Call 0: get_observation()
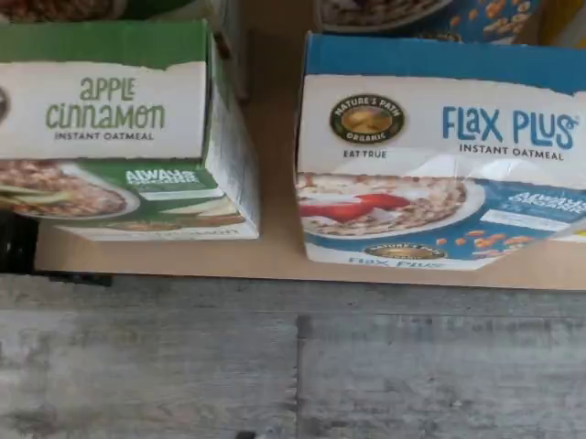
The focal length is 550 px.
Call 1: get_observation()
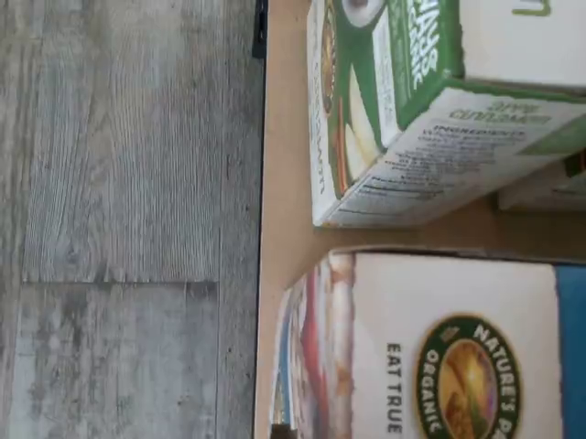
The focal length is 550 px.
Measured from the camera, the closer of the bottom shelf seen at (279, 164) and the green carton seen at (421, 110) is the green carton.
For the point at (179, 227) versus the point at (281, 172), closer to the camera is the point at (281, 172).
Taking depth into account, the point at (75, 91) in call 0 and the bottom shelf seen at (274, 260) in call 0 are 218 millimetres apart.
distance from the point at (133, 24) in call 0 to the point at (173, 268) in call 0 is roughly 224 millimetres
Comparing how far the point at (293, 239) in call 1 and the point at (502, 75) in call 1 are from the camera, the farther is the point at (293, 239) in call 1.
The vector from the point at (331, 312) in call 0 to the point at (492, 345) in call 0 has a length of 141 millimetres.
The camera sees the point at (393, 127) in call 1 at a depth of 158 millimetres.
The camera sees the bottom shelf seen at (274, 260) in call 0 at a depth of 417 millimetres.
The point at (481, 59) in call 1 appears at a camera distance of 122 millimetres.
